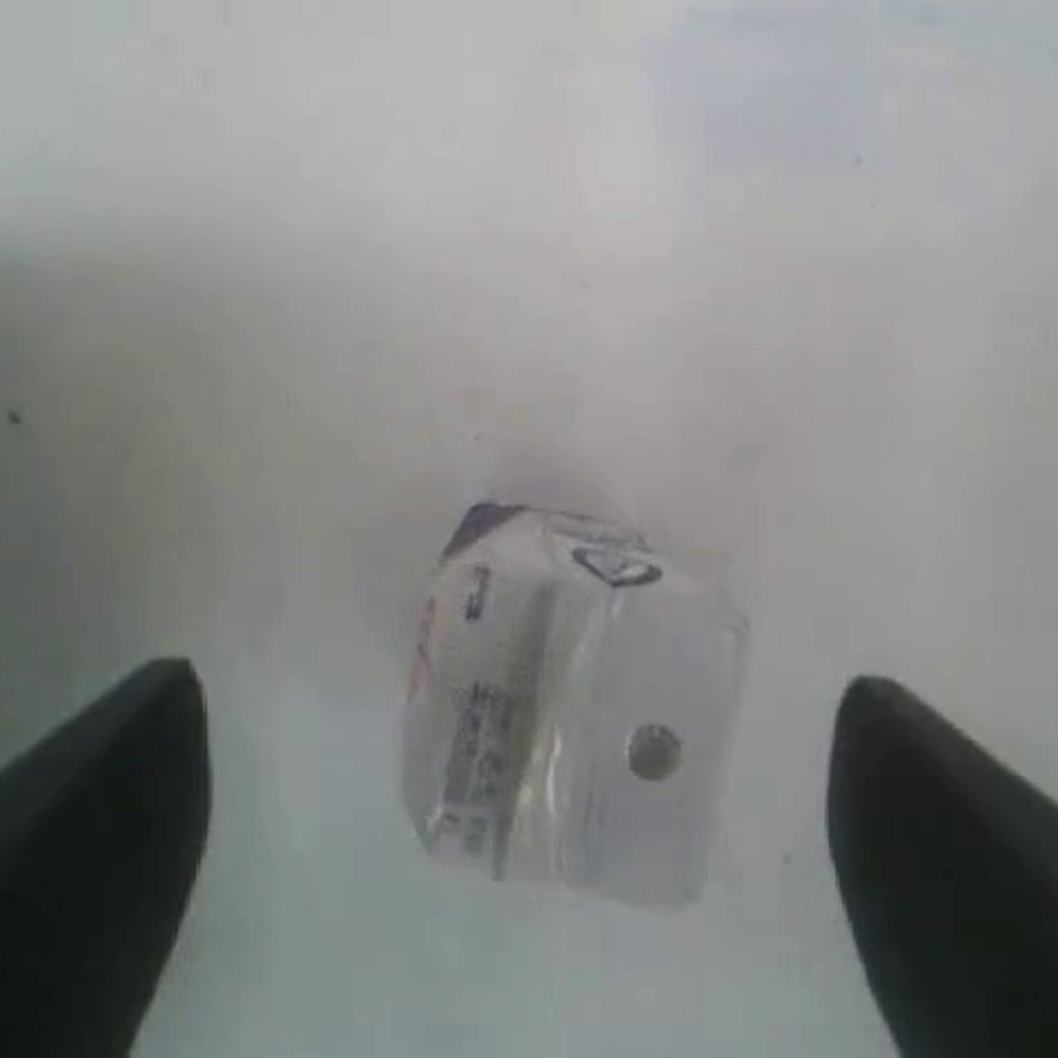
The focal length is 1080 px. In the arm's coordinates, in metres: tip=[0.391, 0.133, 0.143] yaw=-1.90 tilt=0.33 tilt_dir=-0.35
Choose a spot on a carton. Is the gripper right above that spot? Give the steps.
Carton: pixel (574, 706)
Spot straight below the gripper: (518, 706)
Error right in the picture ≈ 0.008 m
Error up in the picture ≈ 0.001 m
Picture right, in the arm's axes = (cos(yaw), sin(yaw)) = (cos(-1.90), sin(-1.90)) = (-0.323, -0.946)
Picture up, in the arm's axes = (-sin(yaw), cos(yaw)) = (0.946, -0.323)
Move = error right · picture right + error up · picture up = 0.008 · (-0.323, -0.946) + 0.001 · (0.946, -0.323) = (-0.002, -0.008) m
Target = tip + move = (0.391, 0.133) + (-0.002, -0.008) = (0.389, 0.125) m
Length of the move = √((-0.002)² + (-0.008)²) = 0.008 m
Lined up (within 0.02 m)? 0.008 < 0.02, so yes
